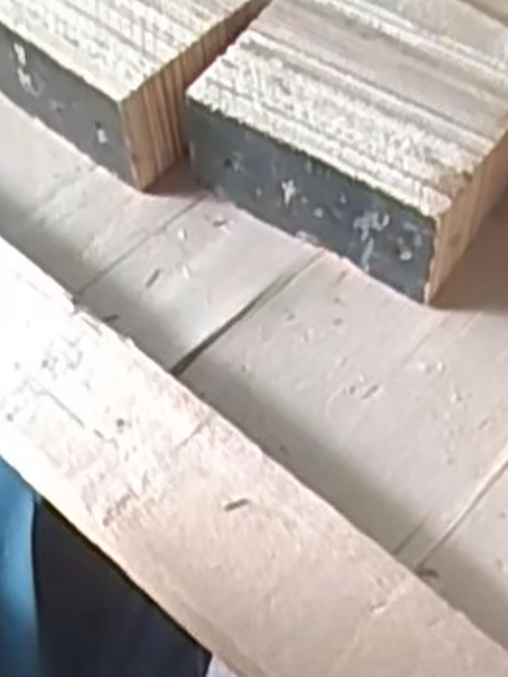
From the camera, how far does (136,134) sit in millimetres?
464

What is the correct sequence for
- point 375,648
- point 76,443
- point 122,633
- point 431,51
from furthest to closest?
point 122,633 > point 431,51 > point 76,443 > point 375,648

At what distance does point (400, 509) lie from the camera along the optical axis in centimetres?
41.2

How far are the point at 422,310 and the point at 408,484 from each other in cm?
8.0

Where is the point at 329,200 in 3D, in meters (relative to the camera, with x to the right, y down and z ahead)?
(0.030, -0.055, 0.445)

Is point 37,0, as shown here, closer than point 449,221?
No

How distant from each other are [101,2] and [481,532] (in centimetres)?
27.1

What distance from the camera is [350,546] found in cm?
39.2

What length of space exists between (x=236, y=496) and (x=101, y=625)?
0.162 meters

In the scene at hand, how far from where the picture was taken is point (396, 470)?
42.3cm

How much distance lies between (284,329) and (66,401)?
0.092m

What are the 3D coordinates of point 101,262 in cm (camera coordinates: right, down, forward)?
(-6.4, -3.2, 47.9)

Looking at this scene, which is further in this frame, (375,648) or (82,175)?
(82,175)

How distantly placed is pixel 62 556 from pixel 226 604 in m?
0.172

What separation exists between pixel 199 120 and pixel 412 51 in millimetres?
94

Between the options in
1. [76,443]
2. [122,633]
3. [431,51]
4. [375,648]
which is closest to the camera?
[375,648]

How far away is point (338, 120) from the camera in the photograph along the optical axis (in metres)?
0.442

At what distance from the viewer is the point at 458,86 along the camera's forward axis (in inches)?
17.68

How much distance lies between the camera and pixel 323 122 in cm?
44.2

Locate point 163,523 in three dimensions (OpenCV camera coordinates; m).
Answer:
(-0.031, 0.064, 0.399)

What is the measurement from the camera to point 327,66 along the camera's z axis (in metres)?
0.457

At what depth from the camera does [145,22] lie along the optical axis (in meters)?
0.472

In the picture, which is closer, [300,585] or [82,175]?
[300,585]
